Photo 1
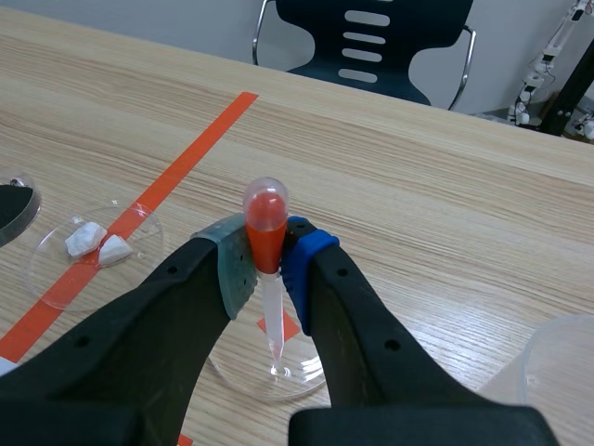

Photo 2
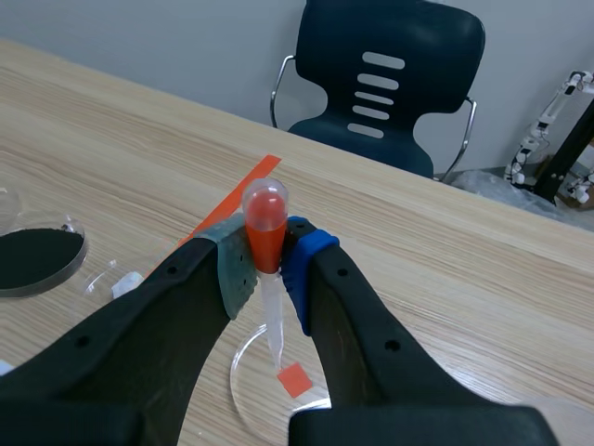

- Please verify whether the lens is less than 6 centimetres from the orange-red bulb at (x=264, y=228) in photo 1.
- no
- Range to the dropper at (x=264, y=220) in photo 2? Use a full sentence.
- The dropper at (x=264, y=220) in photo 2 lies at roughly 9.9 centimetres from the camera.
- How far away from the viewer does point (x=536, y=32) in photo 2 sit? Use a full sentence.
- Point (x=536, y=32) in photo 2 lies at roughly 112.4 centimetres from the camera.
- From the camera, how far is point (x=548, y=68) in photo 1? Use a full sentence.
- Point (x=548, y=68) in photo 1 is at a depth of 127.9 centimetres.
